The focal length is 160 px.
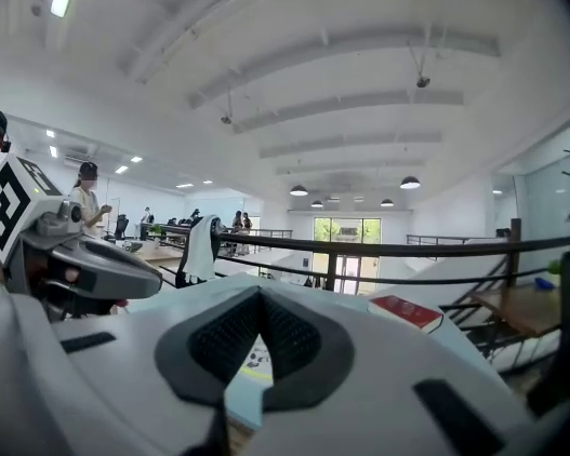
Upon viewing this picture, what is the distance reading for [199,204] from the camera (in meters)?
5.651

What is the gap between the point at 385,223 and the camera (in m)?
6.219

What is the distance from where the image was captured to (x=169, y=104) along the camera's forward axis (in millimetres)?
2296

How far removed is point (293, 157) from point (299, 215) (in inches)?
92.32

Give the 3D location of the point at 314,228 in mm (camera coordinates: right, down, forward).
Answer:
(1172, 30, 6566)

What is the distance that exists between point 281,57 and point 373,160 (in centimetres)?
464.6

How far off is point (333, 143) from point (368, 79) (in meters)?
2.286

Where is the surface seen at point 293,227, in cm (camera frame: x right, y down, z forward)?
(35.2, -1.8, 663.3)

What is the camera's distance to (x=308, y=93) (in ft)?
9.044

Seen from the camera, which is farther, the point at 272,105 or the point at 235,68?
the point at 272,105

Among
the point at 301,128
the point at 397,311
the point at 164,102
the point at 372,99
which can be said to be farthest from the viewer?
the point at 301,128

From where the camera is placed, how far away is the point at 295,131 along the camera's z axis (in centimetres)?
413.1

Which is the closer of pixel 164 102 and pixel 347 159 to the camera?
pixel 164 102

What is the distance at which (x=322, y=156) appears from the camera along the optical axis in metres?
5.235

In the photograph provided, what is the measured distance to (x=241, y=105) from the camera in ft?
9.995

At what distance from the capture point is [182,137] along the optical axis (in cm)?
283.3

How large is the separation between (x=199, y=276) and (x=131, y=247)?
2.867ft

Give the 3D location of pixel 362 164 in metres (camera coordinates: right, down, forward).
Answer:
(2.816, -2.182, 5.332)

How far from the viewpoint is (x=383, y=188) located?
628.1 cm

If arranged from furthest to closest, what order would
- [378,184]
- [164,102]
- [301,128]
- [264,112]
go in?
[378,184] > [301,128] > [264,112] > [164,102]

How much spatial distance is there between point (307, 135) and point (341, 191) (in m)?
2.980

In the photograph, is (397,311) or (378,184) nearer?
(397,311)

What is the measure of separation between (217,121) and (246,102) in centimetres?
91.8
